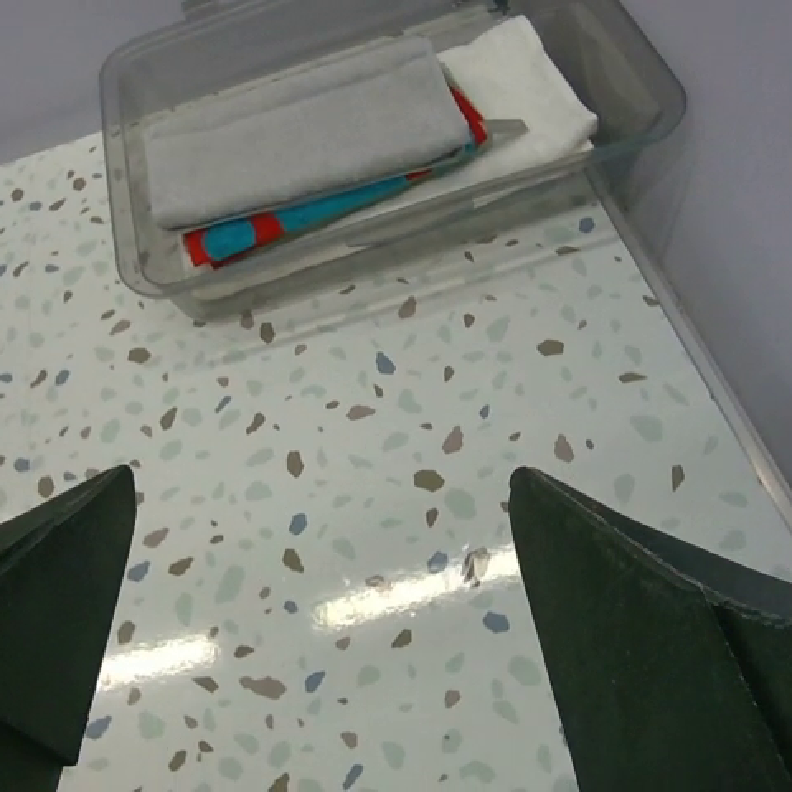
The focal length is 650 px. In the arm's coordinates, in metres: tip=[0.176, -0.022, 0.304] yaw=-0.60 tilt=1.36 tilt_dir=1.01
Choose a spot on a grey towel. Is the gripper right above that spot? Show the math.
Grey towel: at (373, 114)
Spot straight below the gripper: (424, 648)
Error right in the image: about -0.006 m
Error up in the image: about 0.395 m
Image right, in the arm's axes = (cos(yaw), sin(yaw)) = (cos(-0.60), sin(-0.60)) = (0.825, -0.565)
Image up, in the arm's axes = (-sin(yaw), cos(yaw)) = (0.565, 0.825)
Move = error right * image right + error up * image up = -0.006 * (0.825, -0.565) + 0.395 * (0.565, 0.825) = (0.218, 0.329) m
Goal = tip + move = (0.176, -0.022) + (0.218, 0.329) = (0.394, 0.307) m
Distance to move = sqrt(0.218^2 + 0.329^2) = 0.395 m
Lined up (within 0.02 m)? 0.395 >= 0.02, so no
